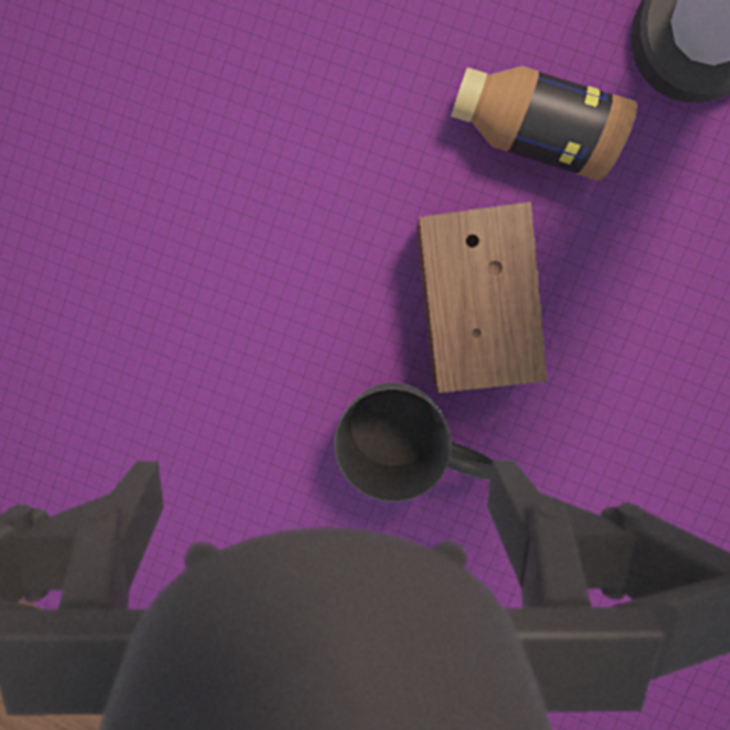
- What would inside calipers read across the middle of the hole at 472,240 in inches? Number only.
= 0.3
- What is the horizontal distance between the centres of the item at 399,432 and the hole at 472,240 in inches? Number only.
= 5.3
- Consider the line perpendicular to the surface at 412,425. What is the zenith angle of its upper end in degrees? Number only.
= 0
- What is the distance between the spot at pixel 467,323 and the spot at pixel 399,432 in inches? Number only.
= 4.2
